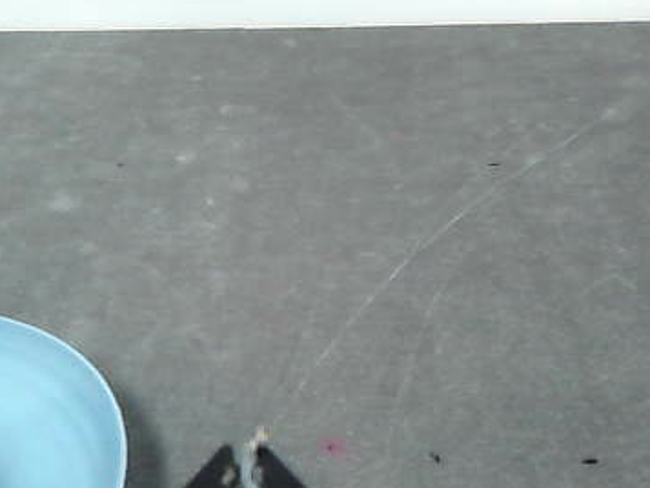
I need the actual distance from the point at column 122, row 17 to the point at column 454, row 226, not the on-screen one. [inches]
17.5 in

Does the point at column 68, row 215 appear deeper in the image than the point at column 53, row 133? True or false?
false

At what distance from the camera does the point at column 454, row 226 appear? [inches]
17.2 in

